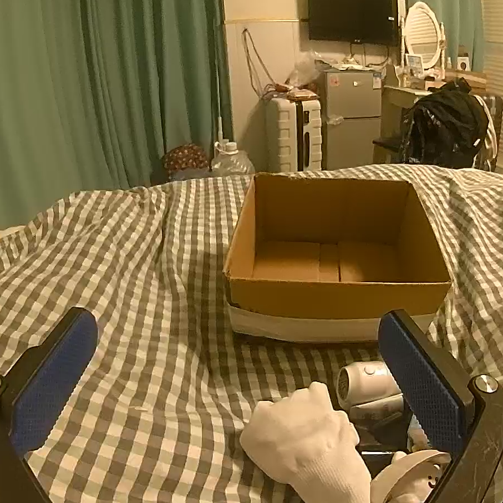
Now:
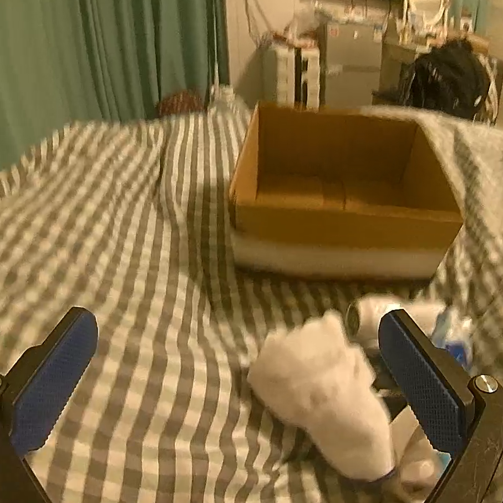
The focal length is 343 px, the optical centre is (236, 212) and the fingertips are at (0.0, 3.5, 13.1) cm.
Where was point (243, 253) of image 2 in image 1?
[239, 322]
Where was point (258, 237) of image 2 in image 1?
[253, 310]
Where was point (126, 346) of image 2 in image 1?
[128, 412]
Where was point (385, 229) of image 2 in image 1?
[375, 296]
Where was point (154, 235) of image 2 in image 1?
[155, 305]
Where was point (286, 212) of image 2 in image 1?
[280, 284]
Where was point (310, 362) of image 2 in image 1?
[296, 429]
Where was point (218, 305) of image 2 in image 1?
[215, 371]
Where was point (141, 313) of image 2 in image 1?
[142, 381]
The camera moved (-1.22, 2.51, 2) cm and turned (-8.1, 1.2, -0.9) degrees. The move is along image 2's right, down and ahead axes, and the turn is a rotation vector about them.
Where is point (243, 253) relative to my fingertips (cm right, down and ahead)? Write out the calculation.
In image 1: (239, 322)
Lens distortion: too large to triangulate
Depth: about 32.9 cm
Right of the camera = (x - centre x) * depth / focal length = (243 - 236) * 32.9 / 343 = 0.7 cm
Down from the camera = (y - centre y) * depth / focal length = (253 - 212) * 32.9 / 343 = 3.9 cm
Offset = (right, down, depth) - fingertips = (0.7, 3.9, 32.9) - (0.0, 3.5, 13.1) = (0.7, 0.4, 19.8) cm
Between the fingers? no
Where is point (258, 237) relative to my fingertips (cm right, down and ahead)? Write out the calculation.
In image 1: (253, 310)
Lens distortion: too large to triangulate
Depth: about 30.7 cm
Right of the camera = (x - centre x) * depth / focal length = (258 - 236) * 30.7 / 343 = 2.0 cm
Down from the camera = (y - centre y) * depth / focal length = (237 - 212) * 30.7 / 343 = 2.2 cm
Offset = (right, down, depth) - fingertips = (2.0, 2.2, 30.7) - (0.0, 3.5, 13.1) = (2.0, -1.3, 17.6) cm
Between the fingers? no
